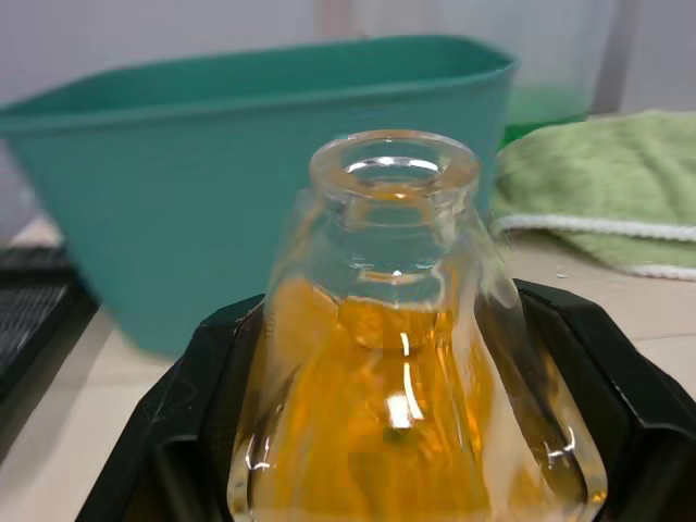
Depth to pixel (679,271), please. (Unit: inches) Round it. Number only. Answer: 11
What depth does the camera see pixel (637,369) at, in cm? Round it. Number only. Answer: 6
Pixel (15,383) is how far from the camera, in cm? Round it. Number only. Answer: 23
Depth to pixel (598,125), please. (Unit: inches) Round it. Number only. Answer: 13
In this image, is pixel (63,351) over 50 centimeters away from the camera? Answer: No
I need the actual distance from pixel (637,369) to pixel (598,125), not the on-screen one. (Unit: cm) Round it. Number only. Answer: 32
